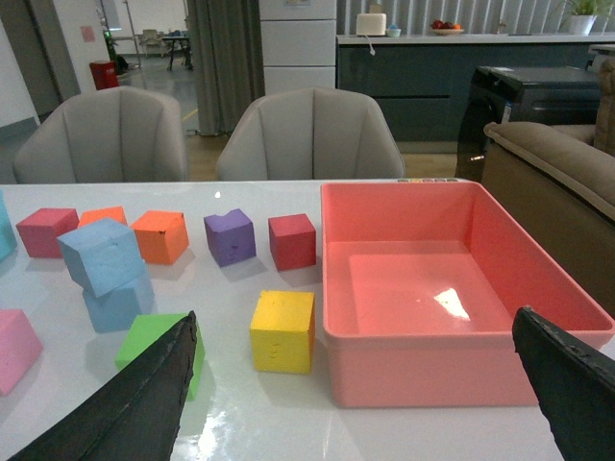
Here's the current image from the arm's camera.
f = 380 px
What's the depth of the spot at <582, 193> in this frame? about 1070 mm
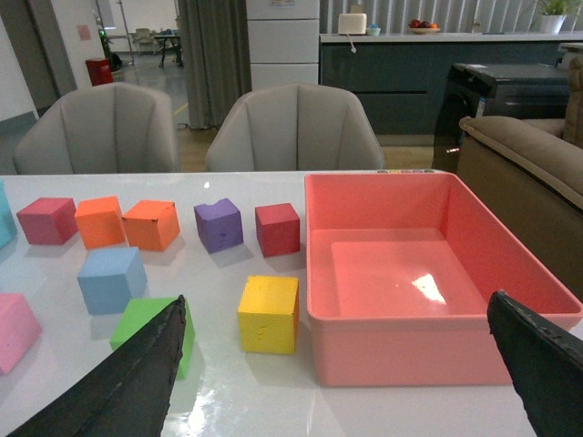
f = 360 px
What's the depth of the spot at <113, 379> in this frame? about 70 mm
